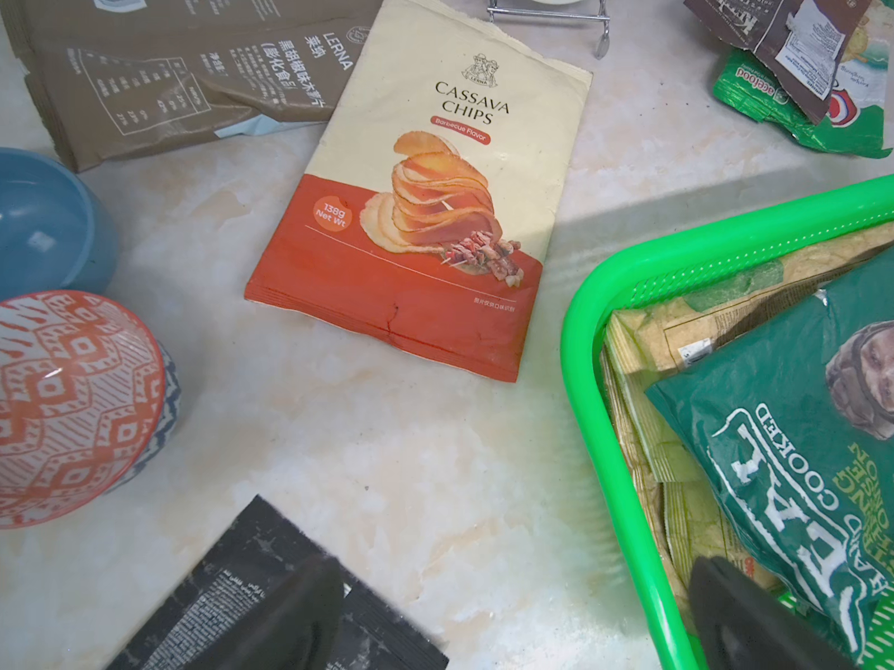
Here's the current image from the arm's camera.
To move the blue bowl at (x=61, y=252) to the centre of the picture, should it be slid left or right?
Right

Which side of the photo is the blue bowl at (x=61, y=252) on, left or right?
Left

